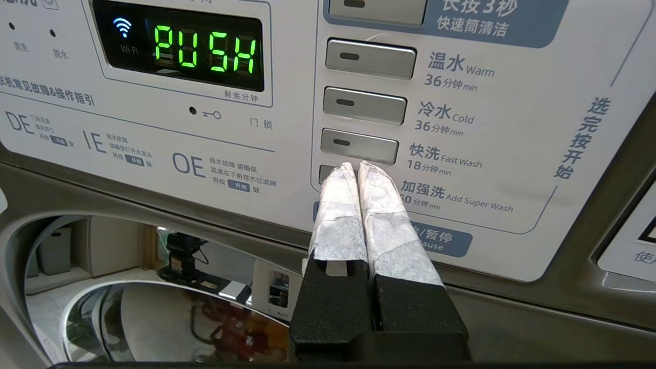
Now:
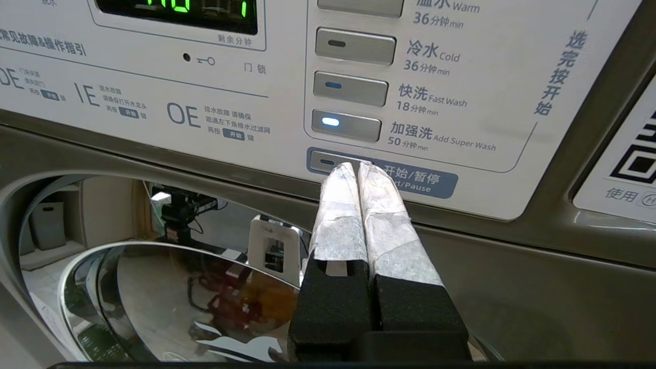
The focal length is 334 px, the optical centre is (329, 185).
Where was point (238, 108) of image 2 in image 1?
[244, 160]
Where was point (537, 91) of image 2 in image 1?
[558, 155]
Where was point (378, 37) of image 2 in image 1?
[388, 97]
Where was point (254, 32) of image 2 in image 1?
[261, 89]
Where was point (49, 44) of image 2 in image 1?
[60, 94]
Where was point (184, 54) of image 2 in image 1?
[190, 108]
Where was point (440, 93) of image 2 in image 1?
[453, 154]
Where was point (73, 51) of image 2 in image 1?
[82, 101]
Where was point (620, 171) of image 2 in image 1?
[649, 235]
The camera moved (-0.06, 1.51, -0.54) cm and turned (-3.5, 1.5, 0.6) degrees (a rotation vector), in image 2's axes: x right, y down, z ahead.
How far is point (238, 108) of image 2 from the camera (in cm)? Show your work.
In image 1: (244, 160)
Lens distortion: small
With the camera's turn undone = (244, 160) rotated by (3.5, -1.5, -0.6) degrees = (234, 140)
Disparity in y = 140 − 108 = 32 px
Pixels from centre = 140 − 185 = -45 px
Depth = (focal length × move down − pixels from centre × move ahead) / disparity = (334 × 1.51 − (-45) × (-0.54)) / 32 = (504.34 − 24.3) / 32 = 480.04 / 32 = 15.0 cm
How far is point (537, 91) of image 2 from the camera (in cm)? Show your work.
In image 1: (558, 155)
Lens distortion: small
With the camera's turn undone = (558, 155) rotated by (3.5, -1.5, -0.6) degrees = (547, 133)
Disparity in y = 133 − 91 = 42 px
Pixels from centre = 133 − 185 = -52 px
Depth = (focal length × move down − pixels from centre × move ahead) / disparity = (334 × 1.51 − (-52) × (-0.54)) / 42 = (504.34 − 28.08) / 42 = 476.26 / 42 = 11.3 cm
